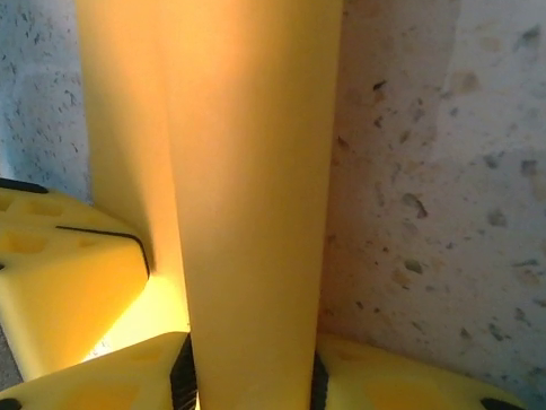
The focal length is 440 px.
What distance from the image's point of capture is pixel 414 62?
64 mm

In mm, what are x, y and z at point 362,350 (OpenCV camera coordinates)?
(16, 26, 80)

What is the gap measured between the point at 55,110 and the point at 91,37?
0.035 m

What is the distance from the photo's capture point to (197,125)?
0.060 metres

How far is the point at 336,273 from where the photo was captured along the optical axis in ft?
0.277

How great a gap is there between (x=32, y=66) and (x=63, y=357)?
8.8 cm

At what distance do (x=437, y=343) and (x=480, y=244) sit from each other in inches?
0.79

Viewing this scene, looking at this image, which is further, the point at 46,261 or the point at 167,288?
the point at 167,288

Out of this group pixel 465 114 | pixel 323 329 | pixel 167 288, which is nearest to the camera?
pixel 465 114

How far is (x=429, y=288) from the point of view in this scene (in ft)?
0.243

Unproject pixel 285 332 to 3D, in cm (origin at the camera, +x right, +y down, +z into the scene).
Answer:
(0.2, 2.1, 7.3)

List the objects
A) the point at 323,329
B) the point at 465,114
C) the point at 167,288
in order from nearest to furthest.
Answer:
the point at 465,114, the point at 323,329, the point at 167,288

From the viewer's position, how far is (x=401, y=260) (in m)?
0.075

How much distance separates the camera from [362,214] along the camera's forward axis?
7.7 cm

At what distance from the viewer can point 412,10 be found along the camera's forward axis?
0.061 m

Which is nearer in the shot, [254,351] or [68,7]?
[254,351]

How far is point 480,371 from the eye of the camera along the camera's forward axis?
0.073 metres

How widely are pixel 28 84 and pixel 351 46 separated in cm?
11.3

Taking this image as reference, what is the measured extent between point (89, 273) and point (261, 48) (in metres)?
0.073

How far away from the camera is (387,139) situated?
0.229 feet

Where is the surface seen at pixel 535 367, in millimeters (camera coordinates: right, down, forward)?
(38, 24, 68)

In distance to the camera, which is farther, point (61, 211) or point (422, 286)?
point (61, 211)

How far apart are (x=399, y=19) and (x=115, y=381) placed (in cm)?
6.9
